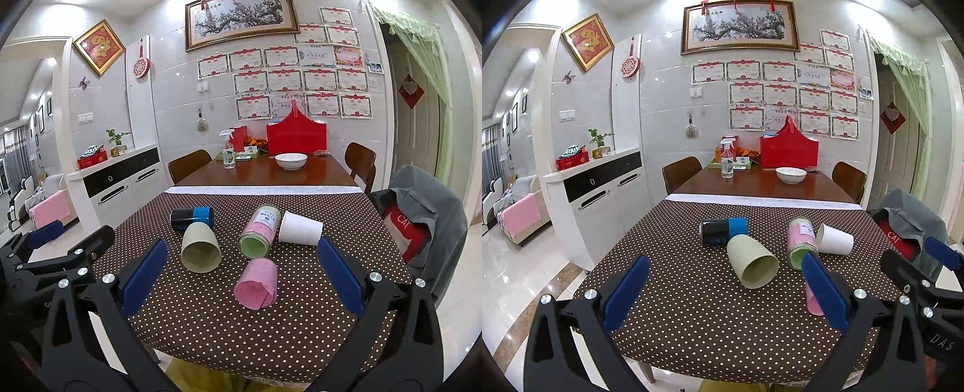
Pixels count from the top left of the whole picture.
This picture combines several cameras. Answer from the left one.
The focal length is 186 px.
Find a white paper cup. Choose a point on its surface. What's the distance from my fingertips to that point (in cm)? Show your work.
Where the fingertips would meet: pixel (244, 238), depth: about 12.9 cm
White paper cup: pixel (300, 228), depth: about 36.3 cm
Forward = object depth - fingertip depth = 36.3 - 12.9 = 23.4 cm
Right of the fingertips: about 11.8 cm
Down from the fingertips: about 4.9 cm
Total distance = sqrt(forward^2 + right^2 + down^2) = sqrt(23.4^2 + 11.8^2 + 4.9^2) = 26.7 cm
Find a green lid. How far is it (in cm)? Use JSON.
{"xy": [254, 247], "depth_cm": 36.1}
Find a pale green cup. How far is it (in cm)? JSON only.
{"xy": [201, 248], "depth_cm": 39.5}
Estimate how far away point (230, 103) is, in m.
1.389
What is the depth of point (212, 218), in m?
0.495
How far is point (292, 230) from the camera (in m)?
0.366
